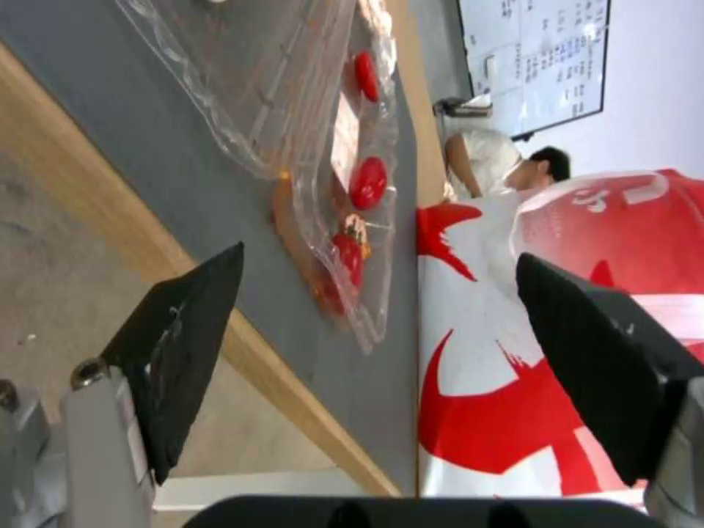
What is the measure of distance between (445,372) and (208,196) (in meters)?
0.296

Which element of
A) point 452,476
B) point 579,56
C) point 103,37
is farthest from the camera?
point 579,56

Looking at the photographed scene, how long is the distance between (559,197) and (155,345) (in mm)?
392

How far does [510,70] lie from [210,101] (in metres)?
3.283

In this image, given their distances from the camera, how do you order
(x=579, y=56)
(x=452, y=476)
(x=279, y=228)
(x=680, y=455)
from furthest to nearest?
(x=579, y=56) → (x=452, y=476) → (x=279, y=228) → (x=680, y=455)

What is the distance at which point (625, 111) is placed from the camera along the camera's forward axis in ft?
8.862

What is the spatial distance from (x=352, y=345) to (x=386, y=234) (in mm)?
61

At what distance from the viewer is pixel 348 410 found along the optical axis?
0.222 meters

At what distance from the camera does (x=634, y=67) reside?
98.99 inches

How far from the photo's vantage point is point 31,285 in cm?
69.6

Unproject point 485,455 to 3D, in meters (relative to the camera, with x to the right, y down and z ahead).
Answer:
(0.123, 0.130, 0.322)

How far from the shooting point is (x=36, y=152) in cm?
9.2

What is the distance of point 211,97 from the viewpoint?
13.9cm

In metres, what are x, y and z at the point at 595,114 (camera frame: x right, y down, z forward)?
(1.936, -0.904, 2.780)

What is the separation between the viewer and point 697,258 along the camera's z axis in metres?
0.275

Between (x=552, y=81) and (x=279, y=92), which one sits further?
(x=552, y=81)

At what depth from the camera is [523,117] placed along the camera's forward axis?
10.215ft

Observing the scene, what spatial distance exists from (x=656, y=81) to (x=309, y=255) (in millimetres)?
3380

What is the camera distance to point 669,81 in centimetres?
252.2

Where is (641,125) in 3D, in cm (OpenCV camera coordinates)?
(226.6, -82.7, 273.9)

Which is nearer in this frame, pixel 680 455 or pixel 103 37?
pixel 680 455

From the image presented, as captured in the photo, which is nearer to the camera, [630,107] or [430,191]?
[430,191]
